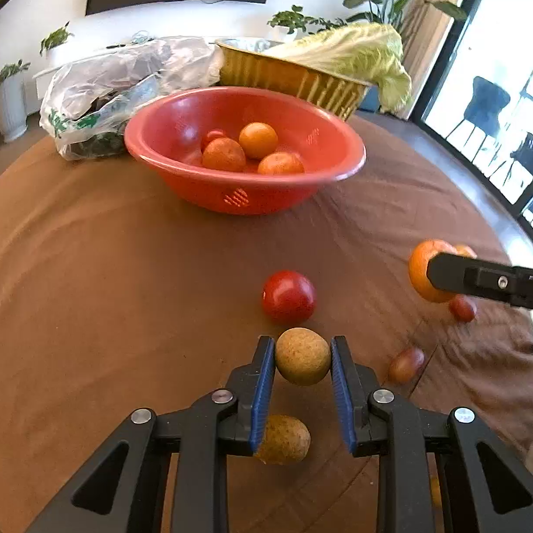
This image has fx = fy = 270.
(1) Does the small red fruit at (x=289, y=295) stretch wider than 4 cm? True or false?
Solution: False
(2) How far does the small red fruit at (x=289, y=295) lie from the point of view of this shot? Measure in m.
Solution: It's about 0.140 m away.
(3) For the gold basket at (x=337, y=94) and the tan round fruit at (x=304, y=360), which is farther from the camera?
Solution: The gold basket is the farther one.
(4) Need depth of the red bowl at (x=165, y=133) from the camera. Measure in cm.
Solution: Its depth is about 19.1 cm.
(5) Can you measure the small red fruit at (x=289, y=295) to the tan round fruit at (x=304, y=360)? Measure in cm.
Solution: About 4.1 cm.
